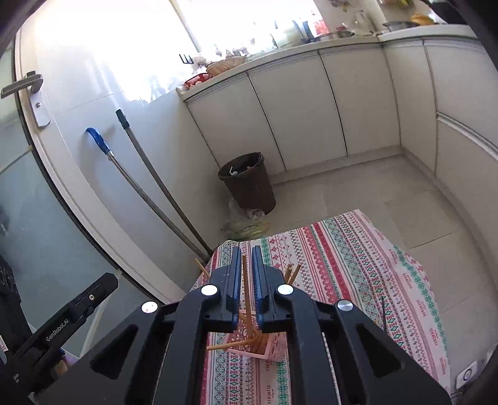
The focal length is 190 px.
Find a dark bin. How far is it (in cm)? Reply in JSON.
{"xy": [249, 187], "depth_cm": 95.3}
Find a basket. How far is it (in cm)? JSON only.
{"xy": [201, 78], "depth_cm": 95.9}
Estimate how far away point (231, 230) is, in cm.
103.3
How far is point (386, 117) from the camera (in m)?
0.81
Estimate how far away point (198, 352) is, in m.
0.04
